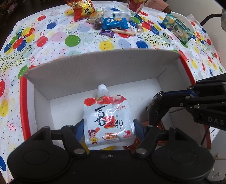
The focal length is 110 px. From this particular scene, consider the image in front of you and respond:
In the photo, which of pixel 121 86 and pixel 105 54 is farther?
pixel 121 86

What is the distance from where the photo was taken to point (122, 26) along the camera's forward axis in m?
0.277

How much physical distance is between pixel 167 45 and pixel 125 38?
176mm

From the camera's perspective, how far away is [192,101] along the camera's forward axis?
0.102 metres

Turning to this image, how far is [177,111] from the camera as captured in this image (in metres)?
0.211

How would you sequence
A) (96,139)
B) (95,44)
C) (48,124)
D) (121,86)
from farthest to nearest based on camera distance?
(95,44) > (121,86) > (48,124) > (96,139)

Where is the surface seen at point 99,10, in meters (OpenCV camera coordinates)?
(-0.049, -0.366, 0.335)

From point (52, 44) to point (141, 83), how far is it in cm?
26.8

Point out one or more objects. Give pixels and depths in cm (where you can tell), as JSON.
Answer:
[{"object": "white strawberry jelly pouch", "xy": [107, 117], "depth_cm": 14.2}, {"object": "white cardboard box", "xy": [98, 70], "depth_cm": 16.4}, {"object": "dark packet", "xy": [152, 104]}, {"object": "teal pack", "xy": [178, 28], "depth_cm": 34.0}]

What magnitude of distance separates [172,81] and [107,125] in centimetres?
18.1

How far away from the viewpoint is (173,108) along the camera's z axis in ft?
0.735

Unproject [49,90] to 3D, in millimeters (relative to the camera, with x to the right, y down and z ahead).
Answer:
(-107, -11, 162)

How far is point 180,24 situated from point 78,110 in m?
0.538

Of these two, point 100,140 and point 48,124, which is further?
point 48,124

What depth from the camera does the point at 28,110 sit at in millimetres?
97

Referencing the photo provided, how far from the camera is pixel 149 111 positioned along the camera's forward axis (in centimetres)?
18.4

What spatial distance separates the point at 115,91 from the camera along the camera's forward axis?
23.1cm

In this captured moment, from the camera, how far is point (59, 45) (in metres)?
0.243
